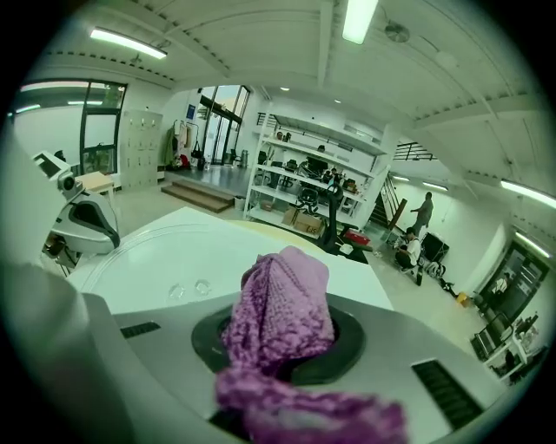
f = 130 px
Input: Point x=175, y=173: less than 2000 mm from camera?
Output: No
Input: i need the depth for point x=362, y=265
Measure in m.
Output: Close to 0.256 m.
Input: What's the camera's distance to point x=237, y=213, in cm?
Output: Around 257.5 cm.
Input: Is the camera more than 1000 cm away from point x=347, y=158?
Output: No
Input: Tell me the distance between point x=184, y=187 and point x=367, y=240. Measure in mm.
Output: 3881 mm or so.
